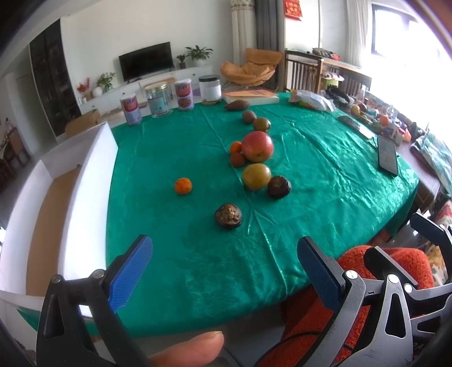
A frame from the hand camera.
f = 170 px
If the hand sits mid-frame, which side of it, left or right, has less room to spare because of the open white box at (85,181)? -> left
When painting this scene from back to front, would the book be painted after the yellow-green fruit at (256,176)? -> no
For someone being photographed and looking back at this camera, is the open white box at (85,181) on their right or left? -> right
